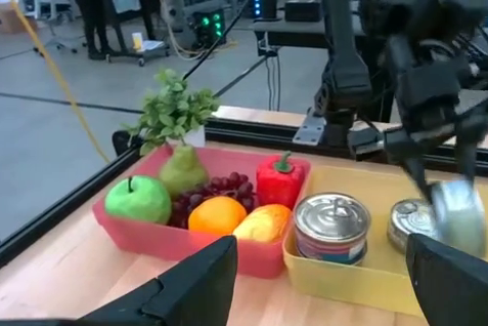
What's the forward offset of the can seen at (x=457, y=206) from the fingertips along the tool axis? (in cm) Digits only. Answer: 21.0
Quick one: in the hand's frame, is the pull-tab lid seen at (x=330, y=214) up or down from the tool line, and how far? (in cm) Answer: 9.9 down
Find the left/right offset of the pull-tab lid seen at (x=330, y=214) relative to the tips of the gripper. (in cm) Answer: 3.3 right
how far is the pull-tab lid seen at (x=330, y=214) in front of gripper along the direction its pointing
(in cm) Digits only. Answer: 24.1
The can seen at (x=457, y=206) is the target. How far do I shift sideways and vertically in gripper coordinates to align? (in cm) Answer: 15.7 right, 7.5 down
